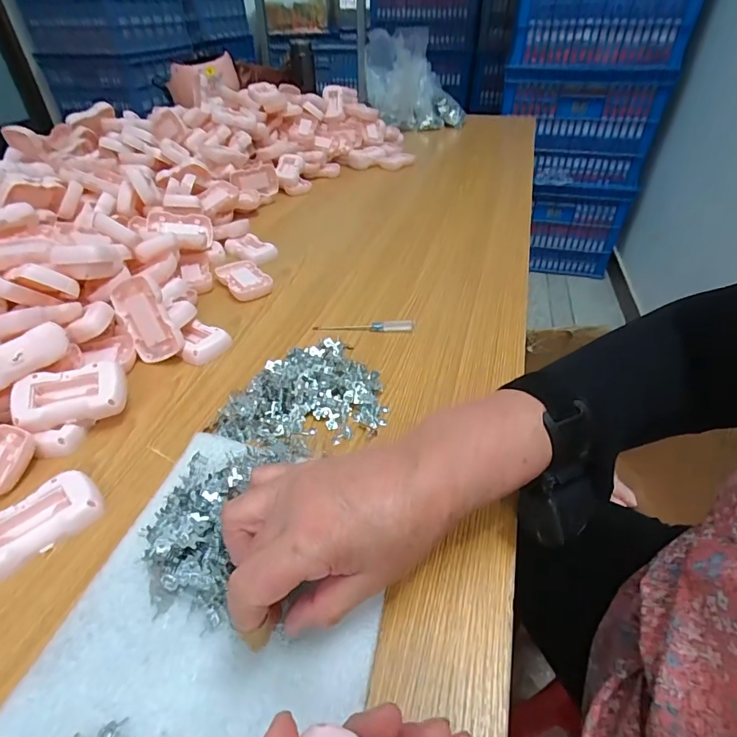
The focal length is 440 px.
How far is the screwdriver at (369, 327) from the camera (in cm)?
51.7
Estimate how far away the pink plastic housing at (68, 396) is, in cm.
38.4
